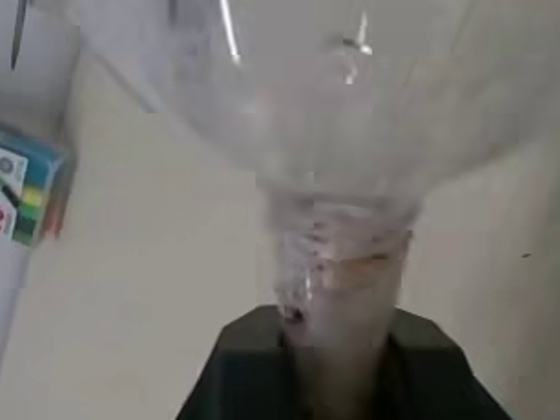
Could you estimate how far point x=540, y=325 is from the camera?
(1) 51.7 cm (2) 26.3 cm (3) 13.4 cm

(3) 13.4 cm

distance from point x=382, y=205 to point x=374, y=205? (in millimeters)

1 mm

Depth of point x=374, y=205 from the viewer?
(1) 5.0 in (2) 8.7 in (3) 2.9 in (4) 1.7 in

(3) 2.9 in

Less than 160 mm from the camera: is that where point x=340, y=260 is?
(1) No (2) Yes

(2) Yes

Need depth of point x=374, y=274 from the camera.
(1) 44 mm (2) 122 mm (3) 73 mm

(3) 73 mm

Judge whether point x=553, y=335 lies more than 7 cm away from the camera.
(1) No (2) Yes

(2) Yes

